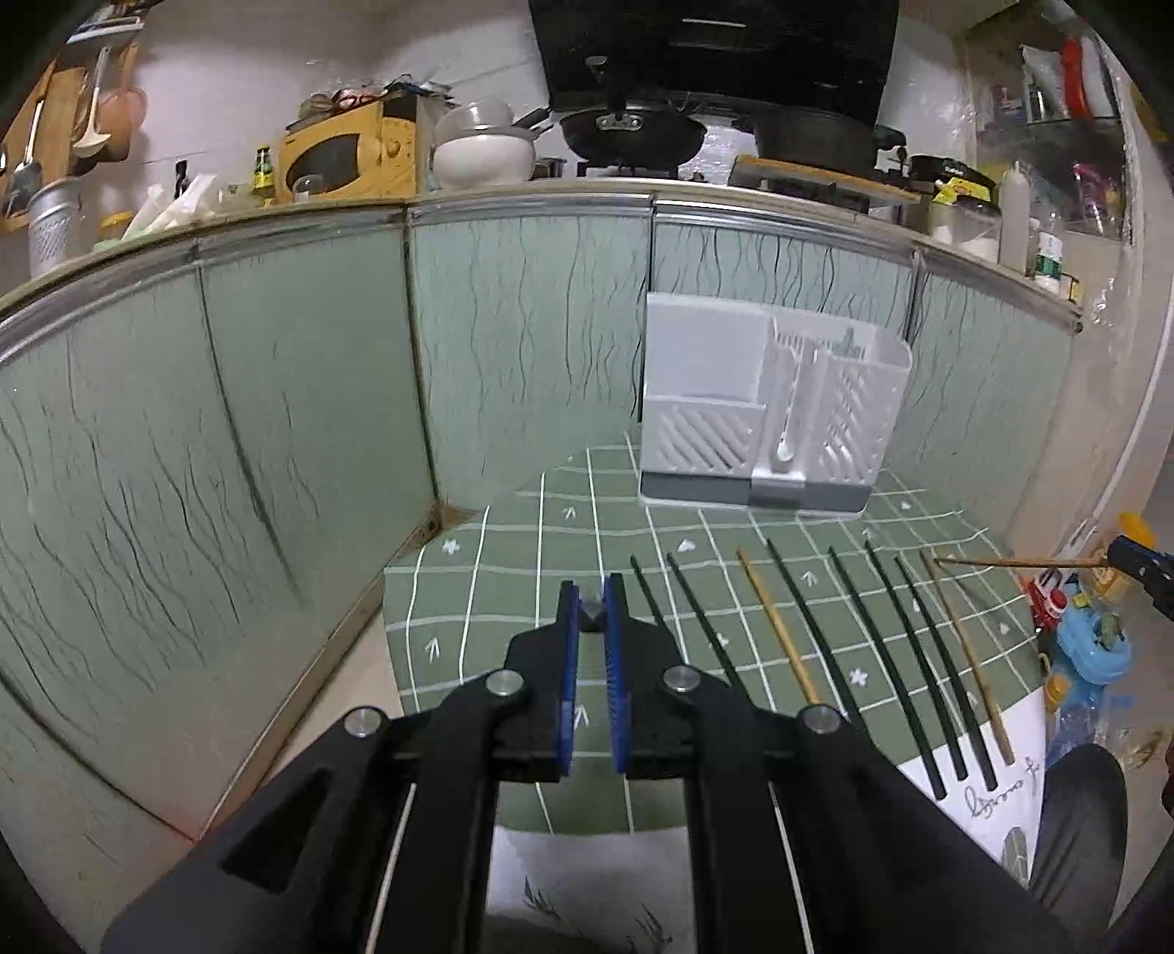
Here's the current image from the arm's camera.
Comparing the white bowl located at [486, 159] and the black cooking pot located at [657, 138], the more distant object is the black cooking pot.
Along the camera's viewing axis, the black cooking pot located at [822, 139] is 24.0 in out.
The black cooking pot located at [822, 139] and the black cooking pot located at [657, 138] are 13.5 in apart.
